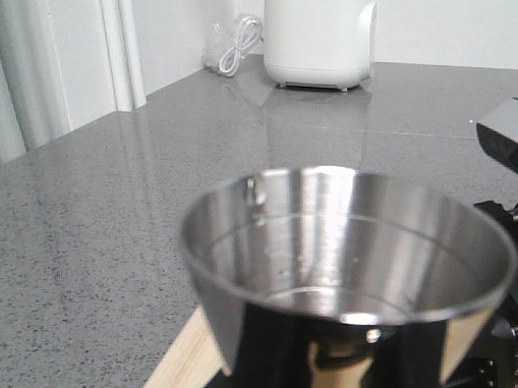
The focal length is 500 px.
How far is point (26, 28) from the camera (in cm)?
59.5
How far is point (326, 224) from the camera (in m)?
0.103
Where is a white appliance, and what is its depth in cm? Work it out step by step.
Pixel: (318, 39)
Opposite edges: (264, 45), (372, 45)
Span in the image = 372 - 264 = 108 px
Physical span ~ 20.2 cm
Distance from the camera = focal length * physical span / span in the image = 500 * 20.2 / 108 = 93.5 cm
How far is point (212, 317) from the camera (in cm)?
6.4
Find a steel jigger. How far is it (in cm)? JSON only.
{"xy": [348, 275], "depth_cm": 10.1}
